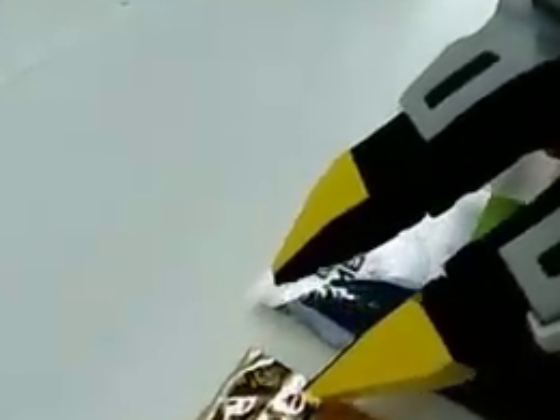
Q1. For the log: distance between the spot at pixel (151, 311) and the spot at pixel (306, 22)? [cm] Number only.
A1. 32.5

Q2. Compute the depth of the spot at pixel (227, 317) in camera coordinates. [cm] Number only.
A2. 16.5

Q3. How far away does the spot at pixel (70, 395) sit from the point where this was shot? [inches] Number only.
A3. 5.5

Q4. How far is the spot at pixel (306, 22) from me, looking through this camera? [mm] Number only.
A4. 399

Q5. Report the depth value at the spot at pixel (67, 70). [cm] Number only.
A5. 34.6

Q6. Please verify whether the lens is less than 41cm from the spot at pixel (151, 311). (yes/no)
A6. yes

